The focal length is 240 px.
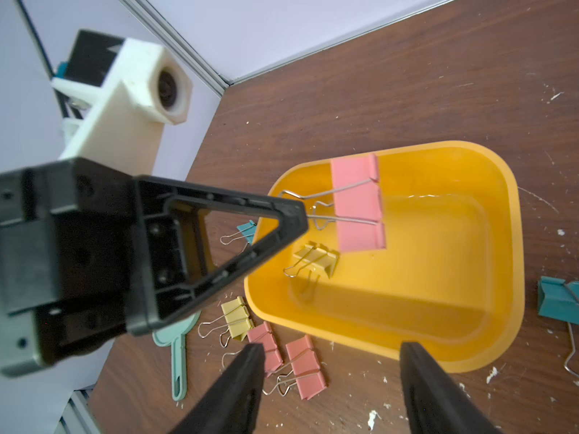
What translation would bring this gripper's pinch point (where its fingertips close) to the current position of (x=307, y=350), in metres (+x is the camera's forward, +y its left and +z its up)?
(0.168, -0.008, -0.084)

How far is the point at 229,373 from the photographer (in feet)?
0.256

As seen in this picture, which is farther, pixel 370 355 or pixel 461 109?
pixel 461 109

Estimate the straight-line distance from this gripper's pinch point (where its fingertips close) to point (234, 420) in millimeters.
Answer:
39

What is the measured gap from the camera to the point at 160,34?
60.7cm

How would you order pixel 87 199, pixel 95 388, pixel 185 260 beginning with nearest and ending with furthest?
pixel 87 199, pixel 185 260, pixel 95 388

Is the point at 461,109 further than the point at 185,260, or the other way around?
the point at 461,109

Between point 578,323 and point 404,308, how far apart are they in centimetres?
12.2

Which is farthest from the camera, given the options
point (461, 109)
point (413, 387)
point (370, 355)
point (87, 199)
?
point (461, 109)

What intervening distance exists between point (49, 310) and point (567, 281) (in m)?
0.305

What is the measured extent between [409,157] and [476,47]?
0.218 meters

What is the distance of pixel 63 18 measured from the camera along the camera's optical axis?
505mm

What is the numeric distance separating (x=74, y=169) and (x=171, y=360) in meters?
0.391

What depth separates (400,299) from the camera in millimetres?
229

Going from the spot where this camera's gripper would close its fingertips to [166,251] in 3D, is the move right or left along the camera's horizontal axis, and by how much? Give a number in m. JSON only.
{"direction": "left", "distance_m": 0.068}

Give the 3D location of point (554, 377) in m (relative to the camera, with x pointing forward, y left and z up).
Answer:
(0.150, -0.189, -0.108)

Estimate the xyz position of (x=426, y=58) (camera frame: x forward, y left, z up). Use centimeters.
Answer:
(33.3, -20.1, 21.6)

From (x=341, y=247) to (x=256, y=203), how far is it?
5.7 cm

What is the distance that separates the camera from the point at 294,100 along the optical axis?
0.495 m

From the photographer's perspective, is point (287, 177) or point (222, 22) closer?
point (287, 177)

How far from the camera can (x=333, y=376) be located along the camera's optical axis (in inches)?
9.55

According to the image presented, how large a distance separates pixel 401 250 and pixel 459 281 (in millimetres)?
58

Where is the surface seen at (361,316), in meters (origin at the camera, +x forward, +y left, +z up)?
(0.245, -0.076, -0.097)

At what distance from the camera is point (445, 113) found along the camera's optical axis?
11.11 inches

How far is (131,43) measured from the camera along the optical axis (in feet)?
0.465

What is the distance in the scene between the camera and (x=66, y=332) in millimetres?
94

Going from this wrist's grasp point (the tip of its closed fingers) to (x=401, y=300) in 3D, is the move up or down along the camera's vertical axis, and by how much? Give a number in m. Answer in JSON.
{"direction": "down", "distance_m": 0.026}
